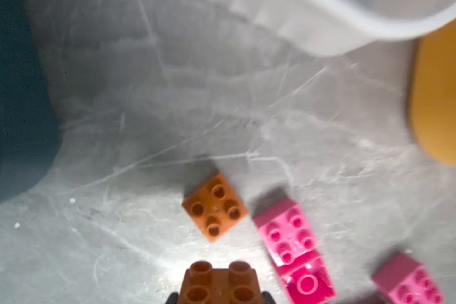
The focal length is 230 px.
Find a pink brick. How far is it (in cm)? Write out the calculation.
Position in the image: (304, 277)
Edge pixels: (285, 291), (328, 273)
Apparent size = √((328 − 285)² + (291 − 273)²) = 47 px
Real size ≈ 3.1 cm
Depth = focal length × real size ÷ apparent size = 230 × 3.1 ÷ 47 = 15.2 cm
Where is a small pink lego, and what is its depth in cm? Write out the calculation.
Position in the image: (403, 280)
Edge pixels: (393, 303), (427, 271)
Apparent size = √((427 − 393)² + (303 − 271)²) = 47 px
Real size ≈ 3.2 cm
Depth = focal length × real size ÷ apparent size = 230 × 3.2 ÷ 47 = 15.7 cm
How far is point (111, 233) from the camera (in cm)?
16.2
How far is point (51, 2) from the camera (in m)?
0.14
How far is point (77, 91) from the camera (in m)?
0.15
